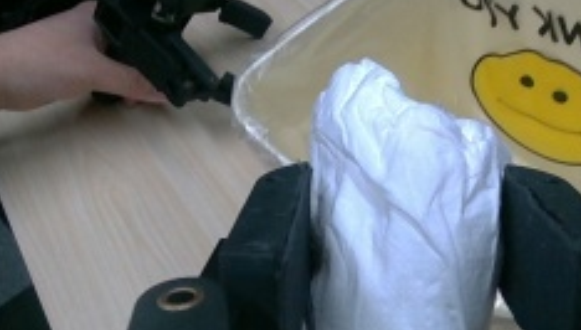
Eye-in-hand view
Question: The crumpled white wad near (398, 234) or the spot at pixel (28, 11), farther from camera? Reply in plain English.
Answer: Comparing how far the crumpled white wad near (398, 234) and the spot at pixel (28, 11) are from the camera, the farther is the spot at pixel (28, 11).

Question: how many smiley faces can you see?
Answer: just one

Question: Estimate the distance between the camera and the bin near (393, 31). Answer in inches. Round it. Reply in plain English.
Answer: By my estimate, the bin near (393, 31) is 11 inches from the camera.

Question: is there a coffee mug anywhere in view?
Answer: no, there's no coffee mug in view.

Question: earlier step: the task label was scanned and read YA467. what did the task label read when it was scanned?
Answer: the task label read YA467.

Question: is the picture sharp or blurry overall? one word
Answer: blurry

